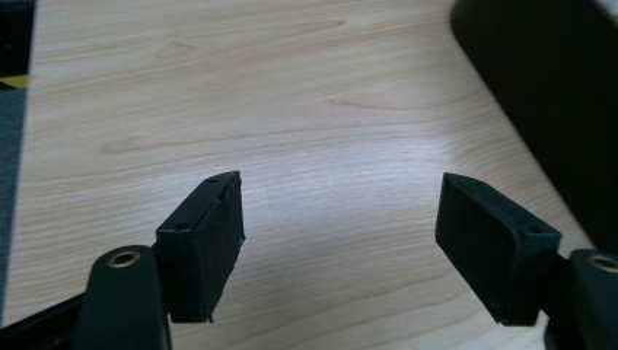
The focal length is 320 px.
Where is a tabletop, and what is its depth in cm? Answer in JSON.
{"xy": [292, 110], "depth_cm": 16.9}
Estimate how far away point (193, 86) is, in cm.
17.2
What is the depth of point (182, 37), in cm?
18.6
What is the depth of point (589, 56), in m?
0.12
